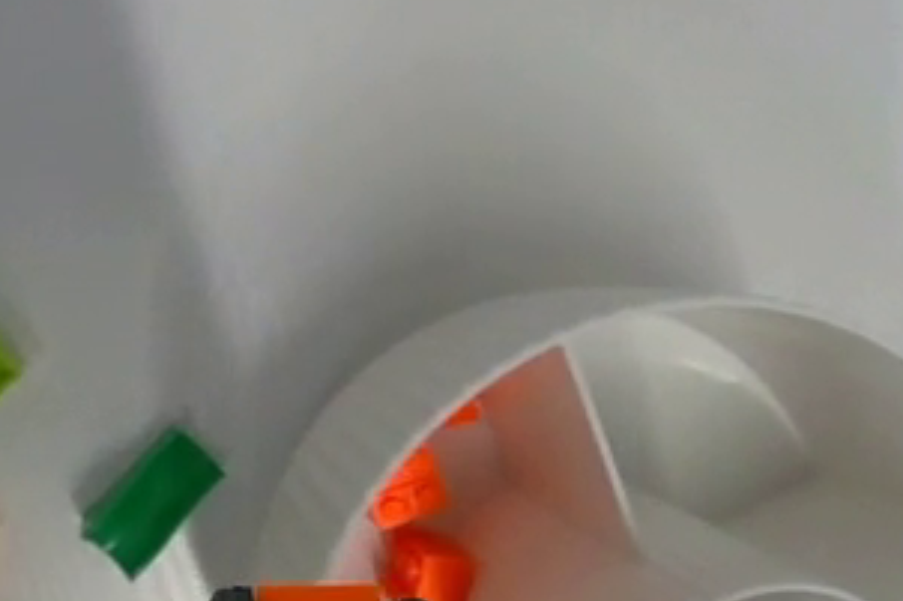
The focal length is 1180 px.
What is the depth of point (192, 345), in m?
0.274
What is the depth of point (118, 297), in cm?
26.9
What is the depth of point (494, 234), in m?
0.284
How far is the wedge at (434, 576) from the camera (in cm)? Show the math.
Real size ≈ 2.2 cm
Endpoints: (380, 547), (469, 596)
Size in pixels = √((469 − 380)² + (596 − 547)²) = 102 px
Depth = focal length × real size / size in pixels = 1180 × 2.2 / 102 = 25.5 cm
